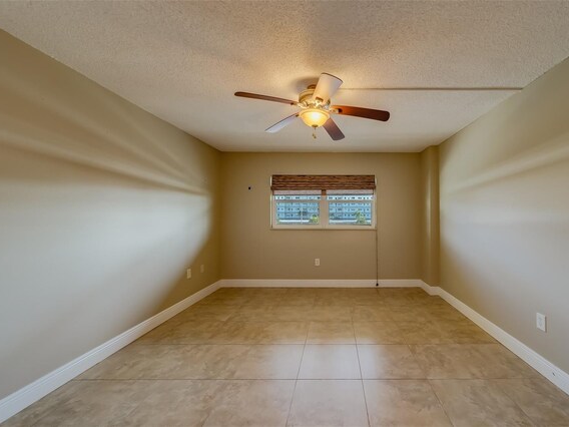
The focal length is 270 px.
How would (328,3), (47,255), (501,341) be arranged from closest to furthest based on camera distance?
(328,3) < (47,255) < (501,341)

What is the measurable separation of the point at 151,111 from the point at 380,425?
3.21 meters

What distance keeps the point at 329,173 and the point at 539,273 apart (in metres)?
2.94

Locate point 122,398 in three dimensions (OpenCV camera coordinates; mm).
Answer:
(-1058, 1215, 1801)

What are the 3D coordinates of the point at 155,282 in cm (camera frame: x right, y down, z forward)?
(-137, 73, 291)

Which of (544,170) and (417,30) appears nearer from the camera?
(417,30)

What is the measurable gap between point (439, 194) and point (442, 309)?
1.60 m

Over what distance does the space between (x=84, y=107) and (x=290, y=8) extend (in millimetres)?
1760

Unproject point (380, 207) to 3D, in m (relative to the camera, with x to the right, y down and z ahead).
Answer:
(1.58, -0.09, 4.30)

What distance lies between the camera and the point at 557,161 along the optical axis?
5.80ft

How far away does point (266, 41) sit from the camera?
1.61 meters

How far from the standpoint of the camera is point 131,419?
5.30ft

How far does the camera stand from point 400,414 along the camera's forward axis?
1.55 m

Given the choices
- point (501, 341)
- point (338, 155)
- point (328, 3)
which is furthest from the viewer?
point (338, 155)

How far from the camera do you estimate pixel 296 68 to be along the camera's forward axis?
1888mm

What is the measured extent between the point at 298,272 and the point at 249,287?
83 centimetres

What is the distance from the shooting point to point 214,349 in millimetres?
2408

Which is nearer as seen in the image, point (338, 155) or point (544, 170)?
point (544, 170)

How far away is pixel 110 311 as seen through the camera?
234cm

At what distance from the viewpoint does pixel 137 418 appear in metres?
1.62

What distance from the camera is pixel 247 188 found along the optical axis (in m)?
4.49

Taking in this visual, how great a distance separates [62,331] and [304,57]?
2.51 meters

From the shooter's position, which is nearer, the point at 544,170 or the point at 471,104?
the point at 544,170
